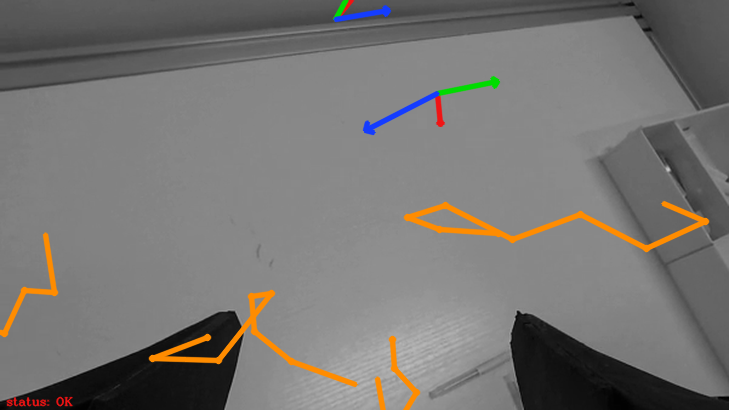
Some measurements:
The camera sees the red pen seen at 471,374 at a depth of 18.5in.
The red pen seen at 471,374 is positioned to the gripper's right.
